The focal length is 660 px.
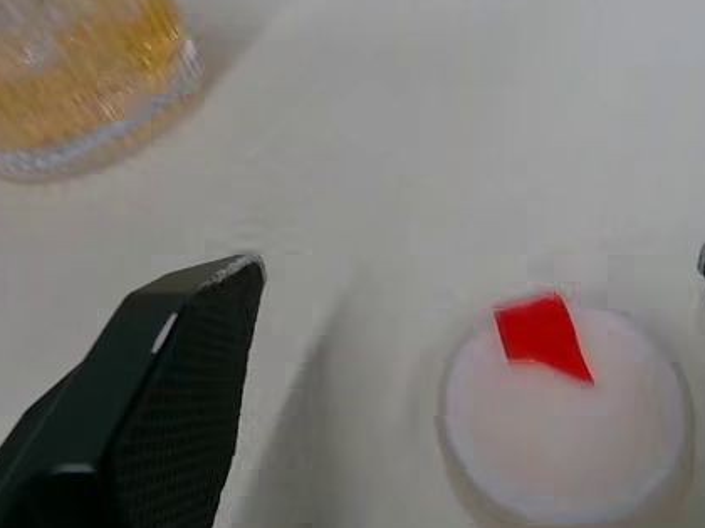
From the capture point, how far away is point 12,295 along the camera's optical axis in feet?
0.486

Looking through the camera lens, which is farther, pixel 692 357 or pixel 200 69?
pixel 200 69

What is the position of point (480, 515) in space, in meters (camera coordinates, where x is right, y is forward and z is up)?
(0.018, 0.095, -0.036)

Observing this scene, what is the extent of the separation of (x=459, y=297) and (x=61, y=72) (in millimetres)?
107

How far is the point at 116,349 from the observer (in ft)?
0.230

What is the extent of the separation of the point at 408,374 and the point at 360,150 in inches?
2.38

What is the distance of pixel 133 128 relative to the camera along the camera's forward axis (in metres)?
0.176

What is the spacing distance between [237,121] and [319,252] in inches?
2.11

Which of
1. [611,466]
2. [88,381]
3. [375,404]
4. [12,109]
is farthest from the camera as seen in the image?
[12,109]

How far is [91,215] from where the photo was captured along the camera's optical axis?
15.9 cm

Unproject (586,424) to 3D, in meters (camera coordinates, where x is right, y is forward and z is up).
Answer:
(0.033, 0.093, -0.023)

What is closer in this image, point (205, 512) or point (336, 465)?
point (205, 512)

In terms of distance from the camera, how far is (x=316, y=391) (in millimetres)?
114

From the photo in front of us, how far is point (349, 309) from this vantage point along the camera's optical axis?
123 millimetres

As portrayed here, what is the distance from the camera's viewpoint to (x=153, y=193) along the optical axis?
0.523ft

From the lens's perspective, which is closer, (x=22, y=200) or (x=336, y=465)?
(x=336, y=465)

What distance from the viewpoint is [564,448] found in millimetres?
93

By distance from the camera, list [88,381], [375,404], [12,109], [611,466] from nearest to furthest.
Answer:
1. [88,381]
2. [611,466]
3. [375,404]
4. [12,109]

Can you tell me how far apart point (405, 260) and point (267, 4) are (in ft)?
0.375

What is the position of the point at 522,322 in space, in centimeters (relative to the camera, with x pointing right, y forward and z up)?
(2.8, 10.6, -1.0)

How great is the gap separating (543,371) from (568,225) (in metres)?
0.033

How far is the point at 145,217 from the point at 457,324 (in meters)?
0.079

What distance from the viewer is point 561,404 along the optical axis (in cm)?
9.6
